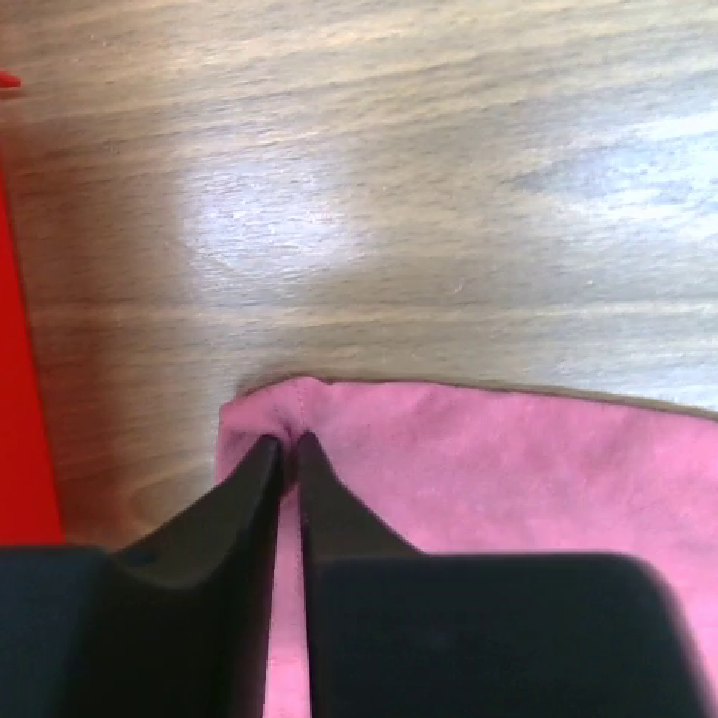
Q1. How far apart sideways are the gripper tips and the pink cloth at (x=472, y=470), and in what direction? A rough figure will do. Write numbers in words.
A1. Five centimetres right

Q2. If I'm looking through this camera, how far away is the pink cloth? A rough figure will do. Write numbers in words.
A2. Fifteen centimetres

